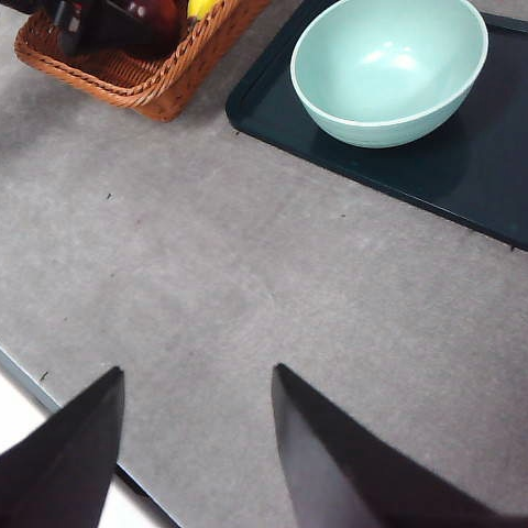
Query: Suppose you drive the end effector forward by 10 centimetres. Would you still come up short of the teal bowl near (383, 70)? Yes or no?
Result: Yes
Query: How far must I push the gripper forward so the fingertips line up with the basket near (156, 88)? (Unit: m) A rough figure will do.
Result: Roughly 0.29 metres
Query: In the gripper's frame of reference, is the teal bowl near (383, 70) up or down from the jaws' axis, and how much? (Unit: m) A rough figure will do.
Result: 0.07 metres up
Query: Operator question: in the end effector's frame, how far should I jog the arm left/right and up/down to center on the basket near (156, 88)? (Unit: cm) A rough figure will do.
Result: 3 centimetres left and 6 centimetres up
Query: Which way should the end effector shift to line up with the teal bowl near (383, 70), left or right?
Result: Right
